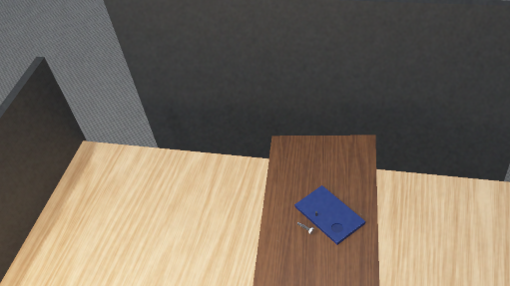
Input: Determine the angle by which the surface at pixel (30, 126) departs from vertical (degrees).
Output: 0
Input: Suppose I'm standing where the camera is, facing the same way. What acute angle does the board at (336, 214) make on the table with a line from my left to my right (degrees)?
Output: 52
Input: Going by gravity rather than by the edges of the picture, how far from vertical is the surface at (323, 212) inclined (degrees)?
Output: 90
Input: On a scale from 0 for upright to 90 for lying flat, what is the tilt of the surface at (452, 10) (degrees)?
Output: 0
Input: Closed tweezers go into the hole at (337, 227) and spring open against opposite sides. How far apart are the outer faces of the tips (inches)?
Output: 1.0
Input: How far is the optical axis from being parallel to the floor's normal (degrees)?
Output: 45
